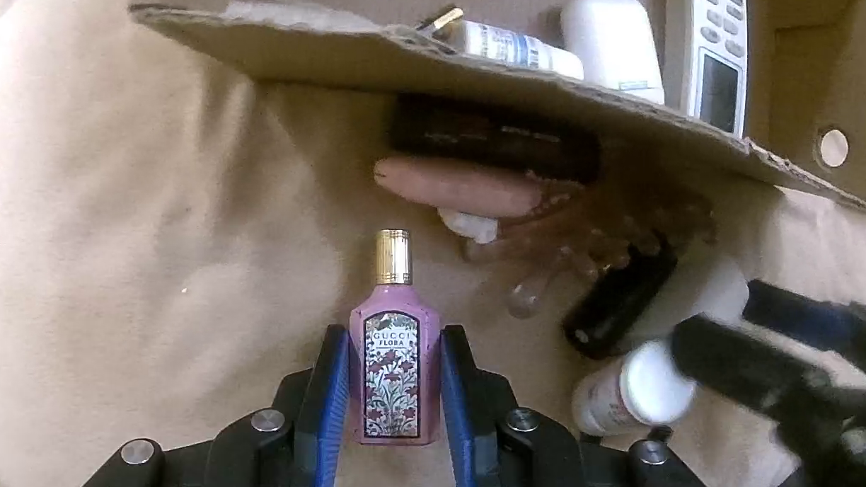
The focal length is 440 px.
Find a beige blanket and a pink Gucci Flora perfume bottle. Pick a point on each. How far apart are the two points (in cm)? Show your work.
Beige blanket: pixel (116, 237), depth ≈ 12.7 cm
Pink Gucci Flora perfume bottle: pixel (393, 368), depth ≈ 11.1 cm
Difference across the image ≈ 10.0 cm
Depth difference = 12.7 − 11.1 = 1.6 cm
Distance = √(difference across the image² + depth difference²) = √(10.0² + 1.6²) = 10.1 cm
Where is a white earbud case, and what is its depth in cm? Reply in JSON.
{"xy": [611, 39], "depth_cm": 14.0}
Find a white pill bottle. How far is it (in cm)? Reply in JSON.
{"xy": [632, 393], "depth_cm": 11.4}
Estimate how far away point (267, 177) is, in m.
0.137
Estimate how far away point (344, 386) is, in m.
0.104
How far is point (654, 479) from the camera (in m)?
0.056
